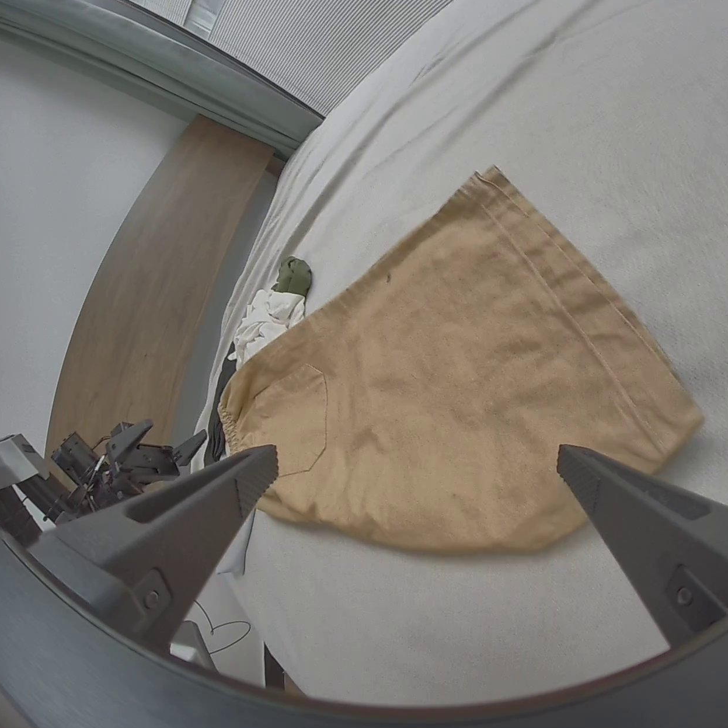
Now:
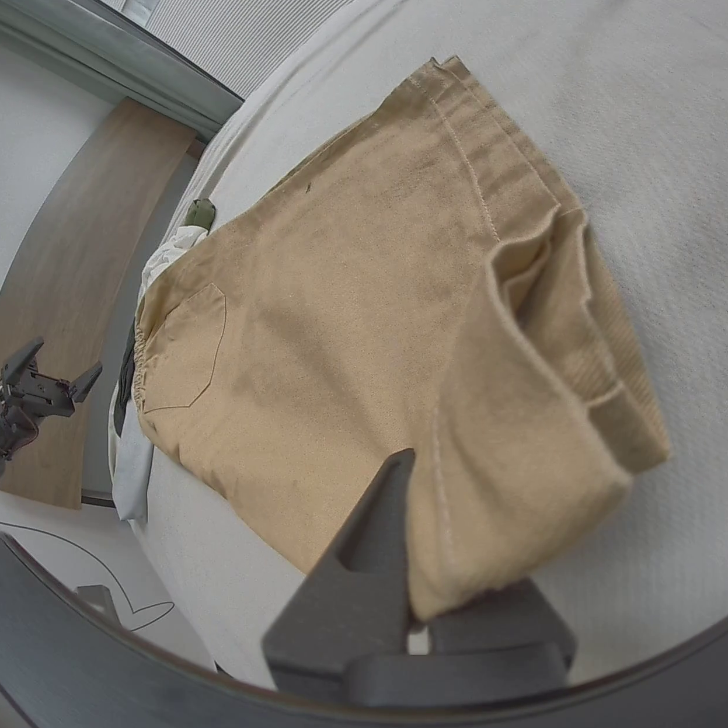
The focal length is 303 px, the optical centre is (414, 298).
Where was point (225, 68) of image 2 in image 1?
[299, 83]
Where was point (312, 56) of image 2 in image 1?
[410, 92]
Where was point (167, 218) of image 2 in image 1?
[248, 244]
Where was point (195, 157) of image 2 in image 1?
[273, 177]
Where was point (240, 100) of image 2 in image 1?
[318, 117]
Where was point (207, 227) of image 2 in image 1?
[304, 294]
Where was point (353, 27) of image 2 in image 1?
[462, 63]
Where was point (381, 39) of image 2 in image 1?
[525, 110]
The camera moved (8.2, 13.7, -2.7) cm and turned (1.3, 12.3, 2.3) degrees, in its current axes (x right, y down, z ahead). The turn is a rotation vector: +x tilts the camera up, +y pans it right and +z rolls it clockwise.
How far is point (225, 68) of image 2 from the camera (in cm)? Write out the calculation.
In image 1: (299, 83)
Lens distortion: too large to triangulate
Depth ≈ 95.2 cm
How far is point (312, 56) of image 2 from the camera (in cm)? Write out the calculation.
In image 1: (410, 92)
Lens distortion: too large to triangulate
Depth ≈ 49.3 cm
